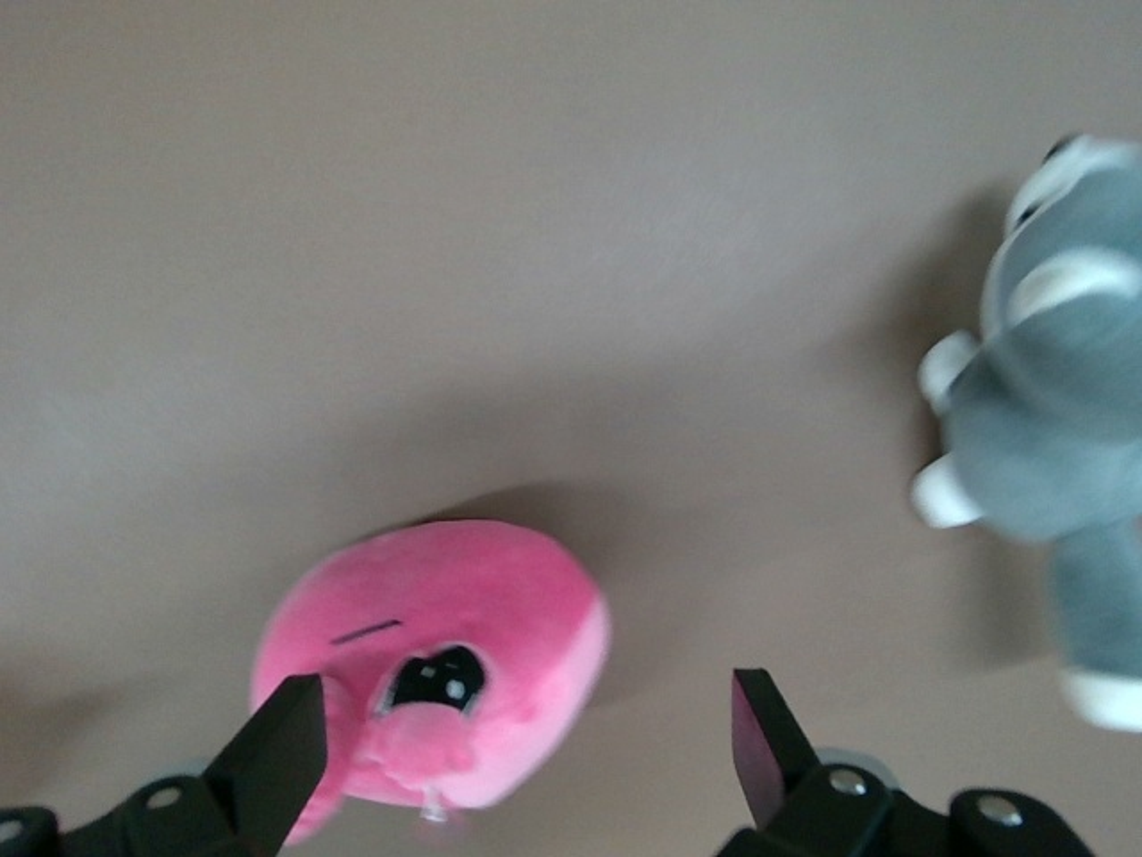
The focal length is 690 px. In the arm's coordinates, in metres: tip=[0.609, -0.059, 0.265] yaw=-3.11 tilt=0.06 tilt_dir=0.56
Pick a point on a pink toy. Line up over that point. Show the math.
Pink toy: pixel (454, 638)
Going straight down, the gripper lands at: (574, 466)
Gap right in the picture ≈ -0.047 m
Gap up in the picture ≈ -0.048 m
Picture right, in the arm's axes = (cos(yaw), sin(yaw)) = (cos(-3.11), sin(-3.11)) = (-1.000, -0.032)
Picture up, in the arm's axes = (-sin(yaw), cos(yaw)) = (0.032, -1.000)
Move = gap right · picture right + gap up · picture up = -0.047 · (-1.000, -0.032) + (-0.048) · (0.032, -1.000) = (0.045, 0.050) m
Goal = tip + move = (0.609, -0.059) + (0.045, 0.050) = (0.654, -0.009) m
Length of the move = √(0.045² + 0.050²) = 0.067 m
Lined up already (within 0.02 m)? 0.067 ≥ 0.02, so no
